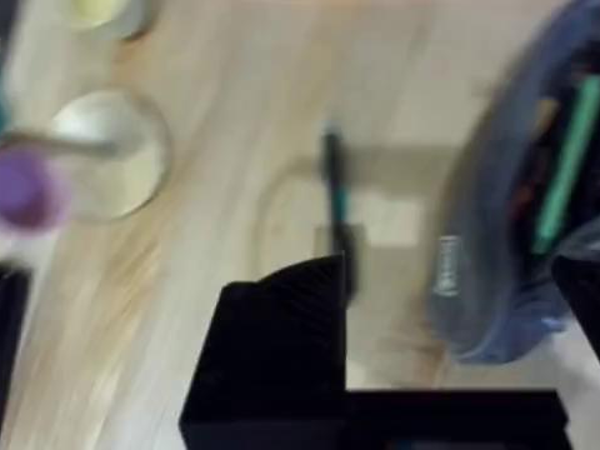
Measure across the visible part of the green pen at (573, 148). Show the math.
True size ≈ 11.2 cm
Endpoints: (539, 254), (598, 75)
Apparent size = √((598 - 539)² + (254 - 75)²) = 188 px
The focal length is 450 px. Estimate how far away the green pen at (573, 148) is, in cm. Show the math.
Depth = focal length × true size / apparent size = 450 × 11.2 / 188 = 26.8 cm
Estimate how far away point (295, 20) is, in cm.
33.6
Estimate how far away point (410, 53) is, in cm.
32.4
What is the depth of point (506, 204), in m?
0.254
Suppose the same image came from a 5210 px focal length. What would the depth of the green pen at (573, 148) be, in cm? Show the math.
Depth = focal length × true size / apparent size = 5210 × 11.2 / 188 = 310.4 cm
